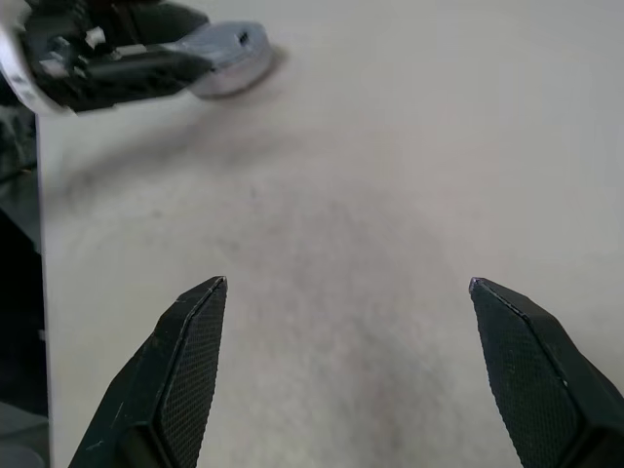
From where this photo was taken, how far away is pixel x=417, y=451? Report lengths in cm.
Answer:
13.4 cm.
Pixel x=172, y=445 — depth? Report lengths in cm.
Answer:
6.3 cm.
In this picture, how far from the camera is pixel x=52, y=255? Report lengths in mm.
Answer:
261 mm.
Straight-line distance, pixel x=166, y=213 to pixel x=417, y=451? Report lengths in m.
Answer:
0.204 m.
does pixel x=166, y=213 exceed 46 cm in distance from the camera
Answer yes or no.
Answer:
No.
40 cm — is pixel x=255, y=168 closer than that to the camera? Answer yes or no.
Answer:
Yes.
